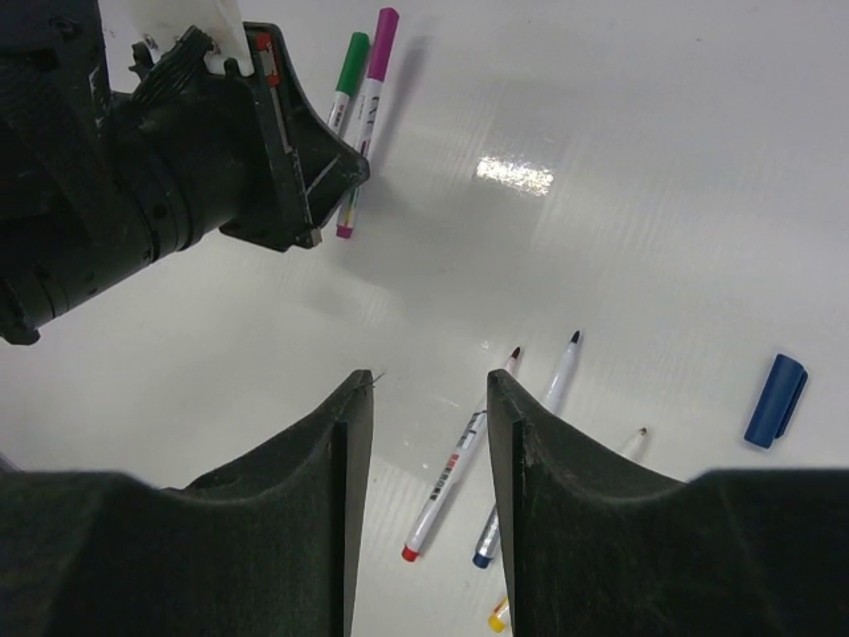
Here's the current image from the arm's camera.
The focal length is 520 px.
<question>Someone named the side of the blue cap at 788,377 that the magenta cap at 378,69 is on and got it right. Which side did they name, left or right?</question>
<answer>left</answer>
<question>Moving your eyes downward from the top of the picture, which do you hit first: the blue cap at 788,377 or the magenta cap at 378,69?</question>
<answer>the magenta cap</answer>
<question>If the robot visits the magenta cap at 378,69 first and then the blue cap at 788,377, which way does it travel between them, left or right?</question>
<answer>right</answer>
